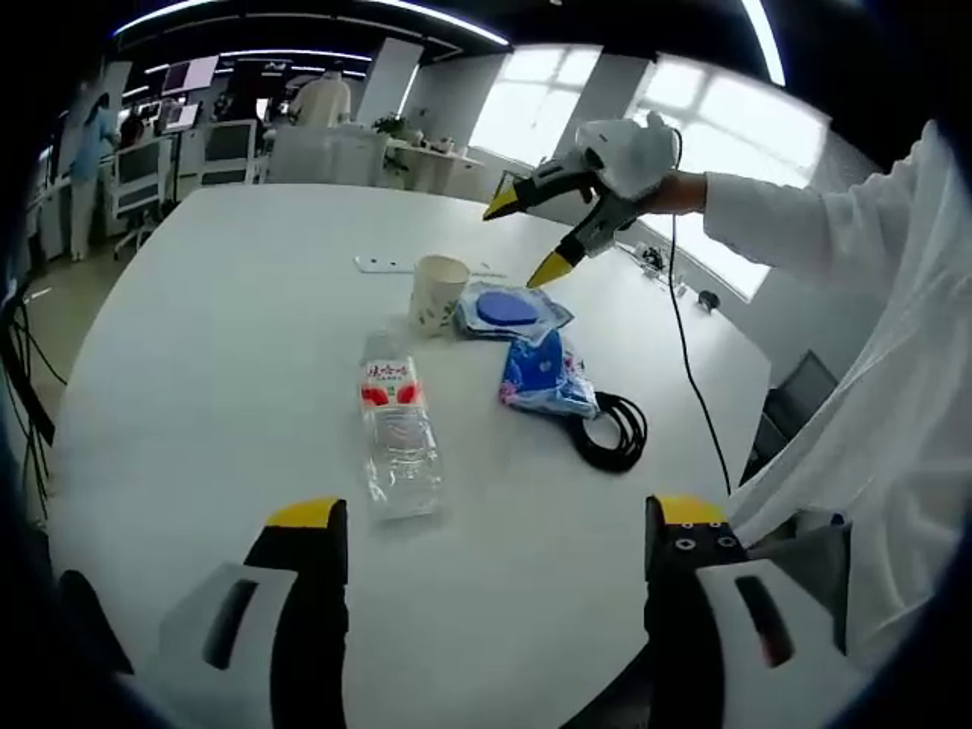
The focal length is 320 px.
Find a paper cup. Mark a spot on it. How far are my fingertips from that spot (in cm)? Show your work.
Where the fingertips would meet: pixel (491, 485), depth ≈ 12.4 cm
Paper cup: pixel (436, 290), depth ≈ 34.3 cm
Forward = object depth - fingertip depth = 34.3 - 12.4 = 21.9 cm
Right of the fingertips ≈ -6.4 cm
Down from the fingertips ≈ -12.9 cm
Total distance = √(forward² + right² + down²) = √(21.9² + (-6.4)² + (-12.9)²) = 26.2 cm
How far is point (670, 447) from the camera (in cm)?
38.9
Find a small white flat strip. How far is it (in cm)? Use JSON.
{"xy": [383, 265], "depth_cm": 48.1}
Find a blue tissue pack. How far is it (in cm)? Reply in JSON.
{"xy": [542, 377], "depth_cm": 37.7}
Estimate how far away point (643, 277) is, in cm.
120.3
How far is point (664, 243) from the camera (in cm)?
218.3
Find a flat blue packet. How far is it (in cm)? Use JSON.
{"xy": [511, 310], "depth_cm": 48.7}
